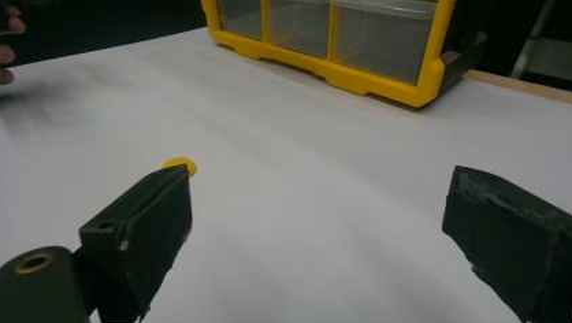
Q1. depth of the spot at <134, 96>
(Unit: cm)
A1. ~36.6 cm

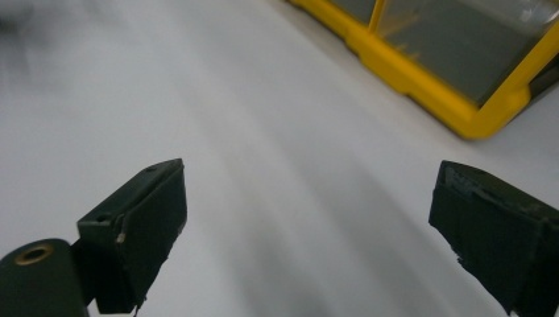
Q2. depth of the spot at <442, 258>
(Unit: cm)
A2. ~18.1 cm

